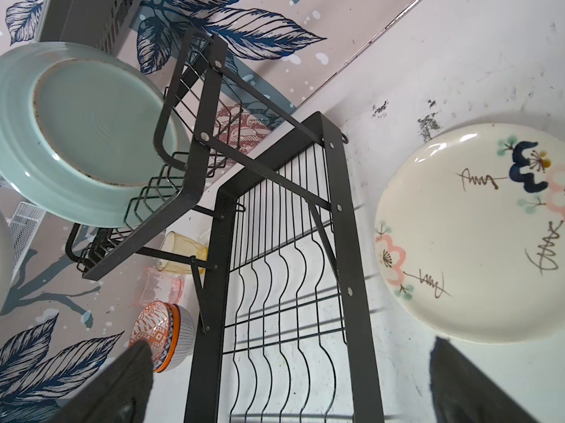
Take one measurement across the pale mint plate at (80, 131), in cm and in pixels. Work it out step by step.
Physical size ≈ 17.2 cm
Edge pixels: (69, 43), (69, 220)
Size in pixels = 220 − 43 = 177 px
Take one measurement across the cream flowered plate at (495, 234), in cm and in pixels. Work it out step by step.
Physical size ≈ 18.9 cm
Edge pixels: (497, 123), (497, 343)
Size in pixels = 343 − 123 = 220 px
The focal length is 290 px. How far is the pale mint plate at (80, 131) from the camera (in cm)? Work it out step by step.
Distance from the camera = focal length × physical size / size in pixels = 290 × 17.2 / 177 = 28.2 cm
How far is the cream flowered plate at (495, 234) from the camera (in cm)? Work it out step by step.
Distance from the camera = focal length × physical size / size in pixels = 290 × 18.9 / 220 = 24.9 cm
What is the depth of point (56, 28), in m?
0.456
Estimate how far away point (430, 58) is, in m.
0.404
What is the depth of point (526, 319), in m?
0.227
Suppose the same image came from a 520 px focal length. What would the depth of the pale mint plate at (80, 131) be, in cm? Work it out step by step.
Distance from the camera = focal length × physical size / size in pixels = 520 × 17.2 / 177 = 50.5 cm
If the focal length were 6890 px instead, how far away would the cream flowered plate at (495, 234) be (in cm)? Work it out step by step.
Distance from the camera = focal length × physical size / size in pixels = 6890 × 18.9 / 220 = 591.9 cm
